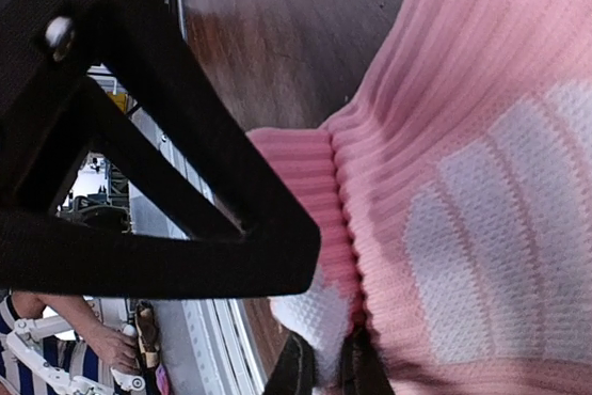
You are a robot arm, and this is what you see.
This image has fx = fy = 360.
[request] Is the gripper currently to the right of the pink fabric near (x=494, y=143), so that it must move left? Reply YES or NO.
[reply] NO
